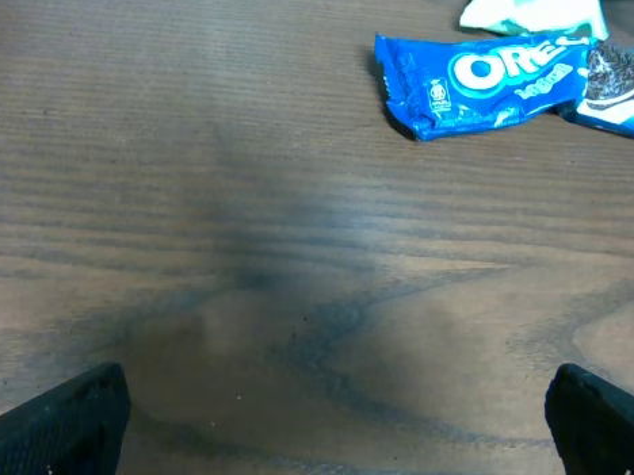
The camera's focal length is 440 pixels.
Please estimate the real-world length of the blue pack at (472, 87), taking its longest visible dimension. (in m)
0.106

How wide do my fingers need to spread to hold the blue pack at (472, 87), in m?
0.048

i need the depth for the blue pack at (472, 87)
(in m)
0.217

